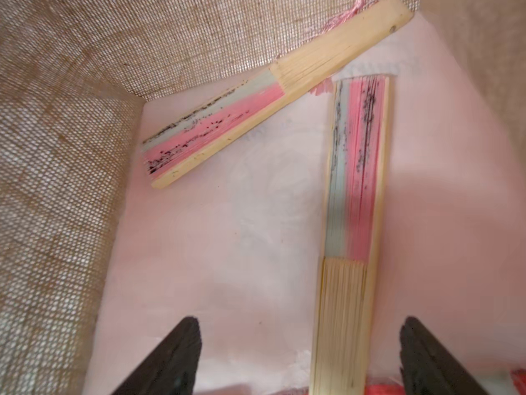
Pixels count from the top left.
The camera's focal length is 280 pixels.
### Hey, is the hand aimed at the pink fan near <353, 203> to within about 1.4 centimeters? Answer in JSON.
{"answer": false}

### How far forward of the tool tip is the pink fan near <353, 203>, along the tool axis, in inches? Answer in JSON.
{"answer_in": 2.8}

